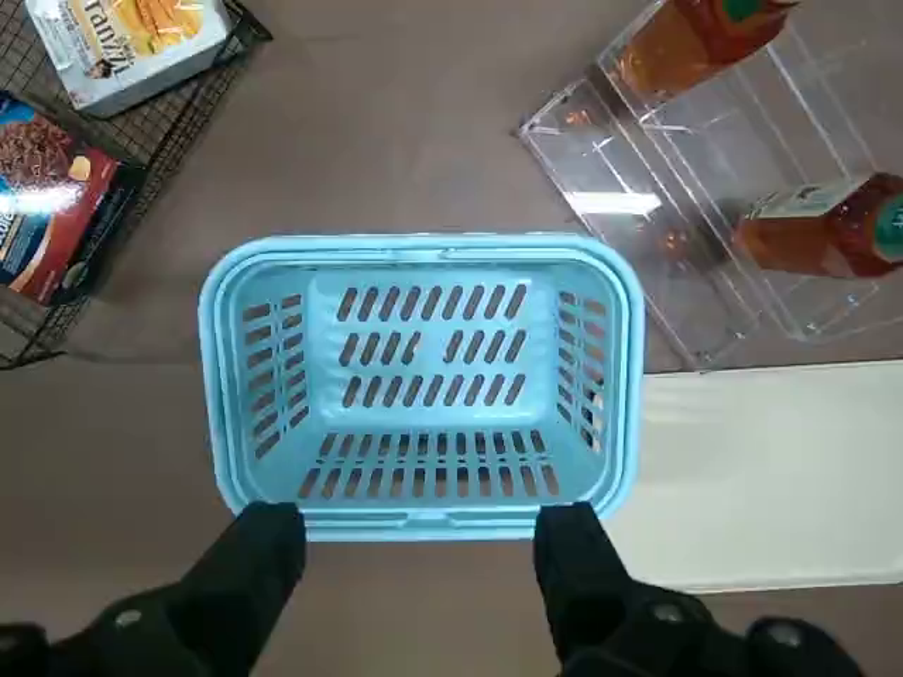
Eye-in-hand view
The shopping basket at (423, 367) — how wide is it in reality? 0.322 m.
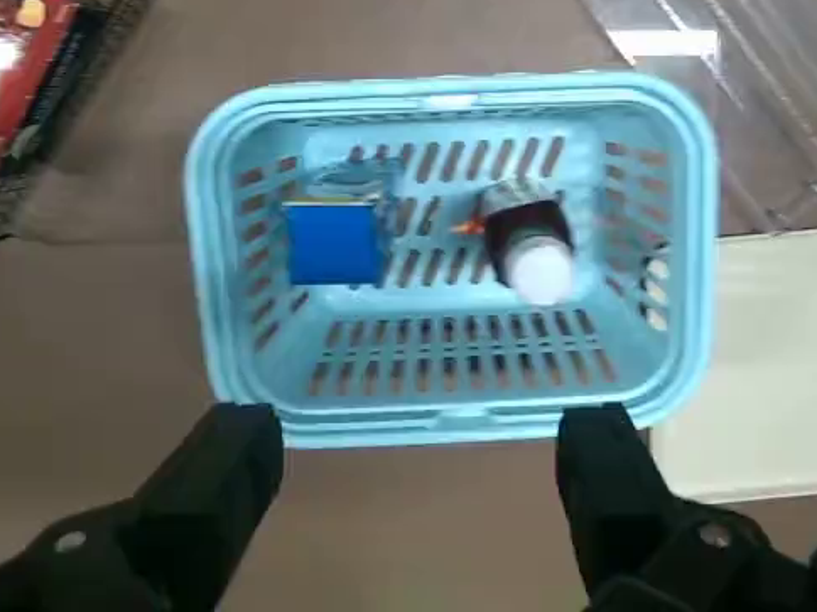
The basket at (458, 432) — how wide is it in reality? 0.323 m.
